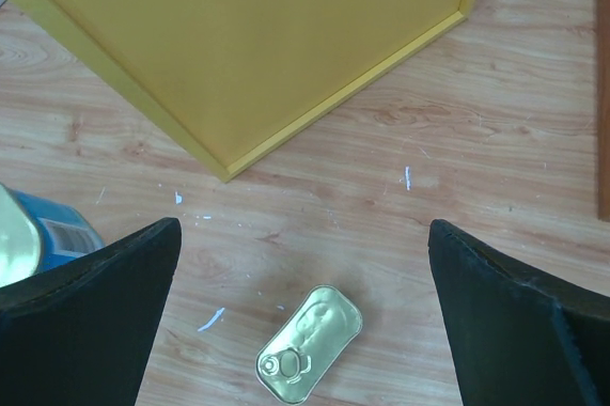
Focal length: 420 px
Which one is deeper in the image, the blue-labelled can at (32, 233) or the edge tin at (296, 358)? Answer in JSON. -> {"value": "edge tin"}
Can you measure the edge tin at (296, 358) to the blue-labelled can at (32, 233)? Report lengths in cm. Answer in JSON. -> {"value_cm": 25.5}
Width of the edge tin at (296, 358) greater than 10 centimetres? Answer in JSON. -> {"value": false}
What's the span of the edge tin at (296, 358) along its longest direction? Report lengths in cm. Answer in JSON. -> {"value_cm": 10.1}
